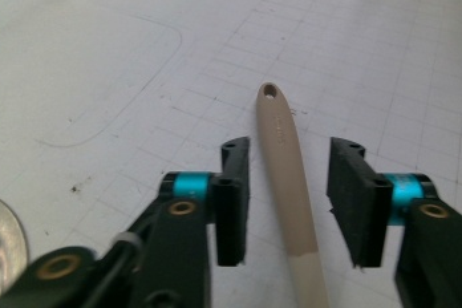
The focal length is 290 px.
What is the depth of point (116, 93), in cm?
21.5
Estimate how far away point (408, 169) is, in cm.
17.7
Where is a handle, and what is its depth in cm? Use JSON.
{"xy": [286, 149], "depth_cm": 17.0}
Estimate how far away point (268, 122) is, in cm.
18.2
